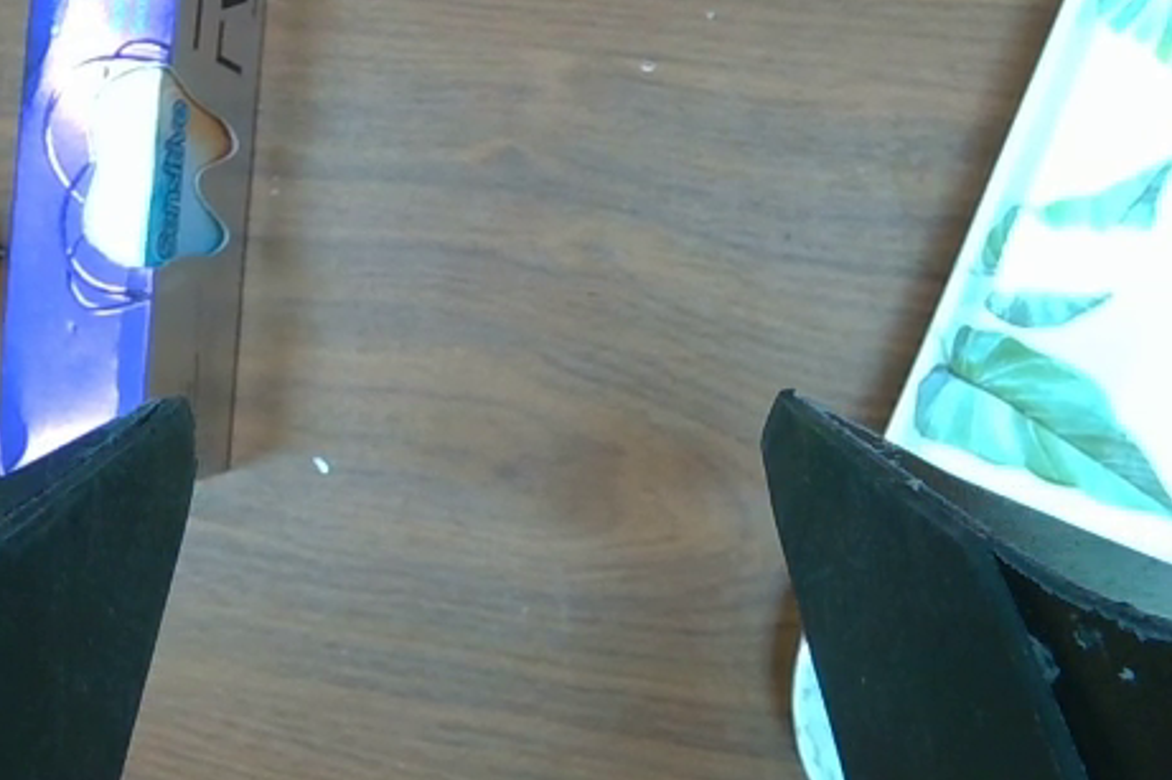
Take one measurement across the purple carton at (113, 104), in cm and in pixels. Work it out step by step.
Actual span ≈ 5.9 cm
Opposite edges: (22, 97), (253, 115)
Apparent span = sqrt((253 - 22)^2 + (115 - 97)^2) = 232 px
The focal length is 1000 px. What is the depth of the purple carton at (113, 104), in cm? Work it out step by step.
Depth = focal length * actual span / apparent span = 1000 * 5.9 / 232 = 25.4 cm
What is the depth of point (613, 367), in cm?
26.4
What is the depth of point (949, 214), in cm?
25.1
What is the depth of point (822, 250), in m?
0.256
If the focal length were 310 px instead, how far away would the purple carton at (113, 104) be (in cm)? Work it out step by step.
Depth = focal length * actual span / apparent span = 310 * 5.9 / 232 = 7.9 cm
